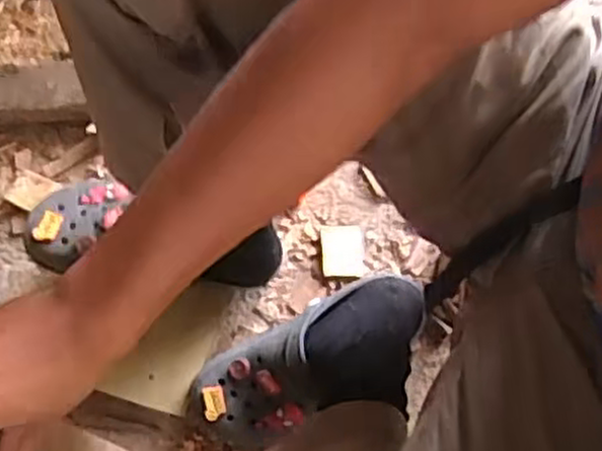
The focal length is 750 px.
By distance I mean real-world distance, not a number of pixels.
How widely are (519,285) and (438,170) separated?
90 mm

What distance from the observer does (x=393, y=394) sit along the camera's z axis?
2.087 ft

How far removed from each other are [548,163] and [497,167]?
32 mm

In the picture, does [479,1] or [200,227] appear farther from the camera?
[200,227]

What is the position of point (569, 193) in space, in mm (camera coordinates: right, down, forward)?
(160, -19, 443)

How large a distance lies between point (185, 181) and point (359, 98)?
0.329 feet

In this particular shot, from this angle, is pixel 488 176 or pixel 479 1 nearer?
pixel 479 1

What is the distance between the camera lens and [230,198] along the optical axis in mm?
399

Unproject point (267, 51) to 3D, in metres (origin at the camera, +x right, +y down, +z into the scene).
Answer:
(-0.016, -0.085, 0.372)

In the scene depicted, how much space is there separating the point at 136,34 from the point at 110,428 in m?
0.464

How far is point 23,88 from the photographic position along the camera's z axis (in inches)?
35.67

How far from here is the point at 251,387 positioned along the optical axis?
29.39 inches

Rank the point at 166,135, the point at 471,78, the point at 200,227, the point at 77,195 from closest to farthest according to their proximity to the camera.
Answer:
1. the point at 200,227
2. the point at 471,78
3. the point at 166,135
4. the point at 77,195

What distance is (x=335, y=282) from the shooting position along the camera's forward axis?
0.826 metres

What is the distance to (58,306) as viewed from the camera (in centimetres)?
43.6

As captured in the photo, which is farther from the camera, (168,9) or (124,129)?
(124,129)

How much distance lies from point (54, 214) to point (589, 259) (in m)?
0.536

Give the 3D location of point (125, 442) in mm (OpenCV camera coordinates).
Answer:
(-181, 224, 784)

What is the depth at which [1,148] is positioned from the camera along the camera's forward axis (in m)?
0.911

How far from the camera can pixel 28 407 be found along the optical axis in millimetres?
428

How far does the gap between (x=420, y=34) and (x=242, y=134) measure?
10.0cm

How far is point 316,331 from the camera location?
0.709m

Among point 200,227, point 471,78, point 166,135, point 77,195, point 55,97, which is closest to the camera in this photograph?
point 200,227
